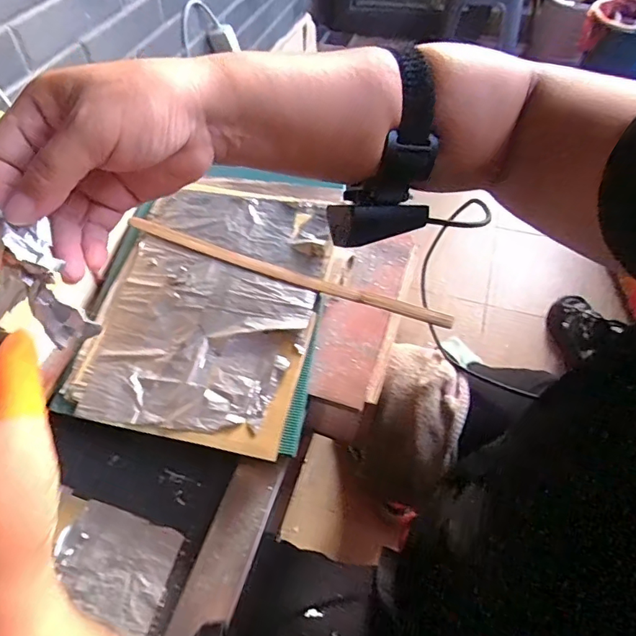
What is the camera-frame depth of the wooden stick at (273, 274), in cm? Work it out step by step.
Opposite edges: (132, 224), (451, 327)
Real span across the line of sight ≈ 33.2 cm
Span in the image = sqrt((451 - 132)^2 + (327 - 224)^2) = 335 px
Focal length ≈ 480 px
Distance = focal length * real span / span in the image = 480 * 33.2 / 335 = 47.6 cm
